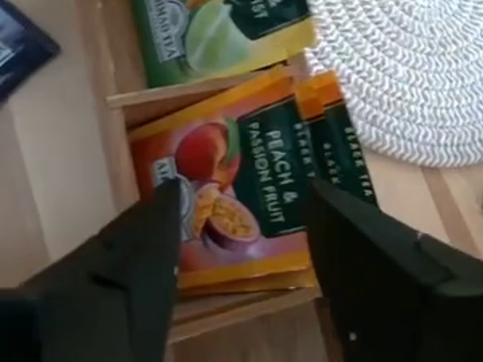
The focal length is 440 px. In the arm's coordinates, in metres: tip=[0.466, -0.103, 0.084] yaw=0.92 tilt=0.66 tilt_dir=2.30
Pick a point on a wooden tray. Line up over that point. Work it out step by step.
Wooden tray: at (90, 40)
Spot straight below the gripper: (220, 212)
Gap right in the image ≈ -0.048 m
Gap up in the image ≈ 0.056 m
Image right, in the arm's axes = (cos(yaw), sin(yaw)) = (cos(0.92), sin(0.92)) = (0.606, 0.796)
Image up, in the arm's axes = (-sin(yaw), cos(yaw)) = (-0.796, 0.606)
Move = gap right × image right + gap up × image up = -0.048 × (0.606, 0.796) + 0.056 × (-0.796, 0.606) = (-0.074, -0.004) m
New position = tip + move = (0.466, -0.103) + (-0.074, -0.004) = (0.392, -0.107) m
Distance to move = √((-0.074)² + (-0.004)²) = 0.074 m
Lined up before the move (within 0.02 m)? 0.074 ≥ 0.02, so no
